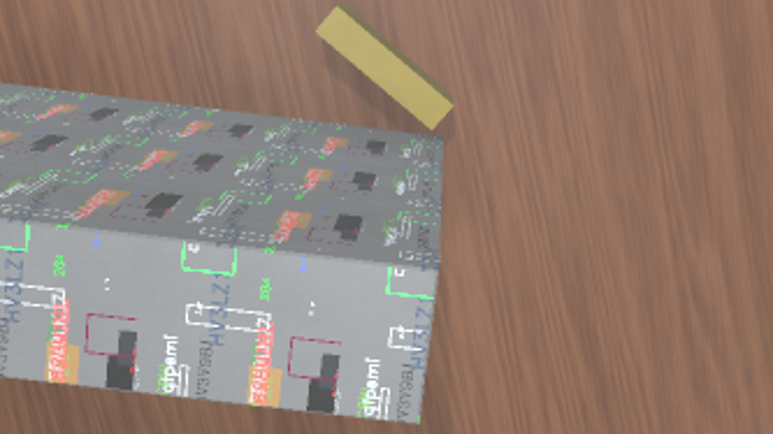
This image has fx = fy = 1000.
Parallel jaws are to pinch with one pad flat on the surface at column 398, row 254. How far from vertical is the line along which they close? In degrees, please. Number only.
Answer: 89
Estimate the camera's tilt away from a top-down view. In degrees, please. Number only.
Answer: 17
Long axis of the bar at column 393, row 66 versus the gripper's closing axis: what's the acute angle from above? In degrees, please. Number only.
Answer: 42
